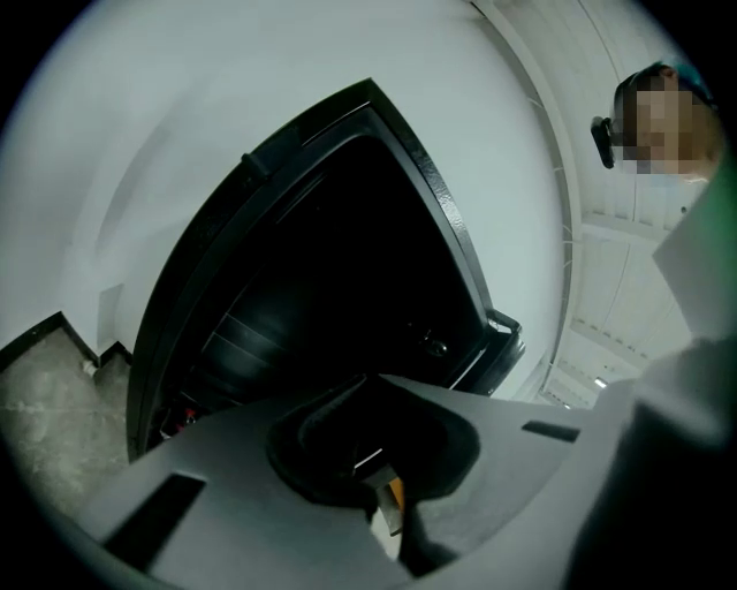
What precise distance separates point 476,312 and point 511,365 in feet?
0.380

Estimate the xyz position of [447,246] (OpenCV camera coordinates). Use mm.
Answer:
(76, -46, 157)

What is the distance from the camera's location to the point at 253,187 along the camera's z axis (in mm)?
85

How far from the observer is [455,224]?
0.150 meters

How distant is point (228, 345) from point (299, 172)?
47.0cm

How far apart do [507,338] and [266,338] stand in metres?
0.521

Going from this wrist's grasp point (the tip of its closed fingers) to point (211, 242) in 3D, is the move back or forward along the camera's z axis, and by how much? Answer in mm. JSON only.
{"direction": "back", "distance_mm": 23}

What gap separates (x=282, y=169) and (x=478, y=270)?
0.215 metres

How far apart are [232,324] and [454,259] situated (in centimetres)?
47.6

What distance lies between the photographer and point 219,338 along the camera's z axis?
0.352 metres

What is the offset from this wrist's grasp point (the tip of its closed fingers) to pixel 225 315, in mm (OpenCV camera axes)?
(-351, -2, 234)

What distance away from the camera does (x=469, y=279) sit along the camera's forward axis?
0.187 meters

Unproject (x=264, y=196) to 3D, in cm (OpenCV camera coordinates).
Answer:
(-6.6, -6.1, 9.1)

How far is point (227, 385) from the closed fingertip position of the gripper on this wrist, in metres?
0.572

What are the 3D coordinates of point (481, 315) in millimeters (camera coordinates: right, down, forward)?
(166, 32, 230)

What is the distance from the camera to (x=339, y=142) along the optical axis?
0.310ft

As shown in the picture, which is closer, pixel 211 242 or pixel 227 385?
pixel 211 242

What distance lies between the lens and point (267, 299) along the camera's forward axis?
0.377 metres

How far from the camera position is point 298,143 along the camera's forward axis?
84mm

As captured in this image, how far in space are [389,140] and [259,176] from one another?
0.309 feet

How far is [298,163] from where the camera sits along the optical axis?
0.091 meters

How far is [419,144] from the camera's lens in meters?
0.110

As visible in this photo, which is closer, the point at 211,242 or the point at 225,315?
the point at 211,242
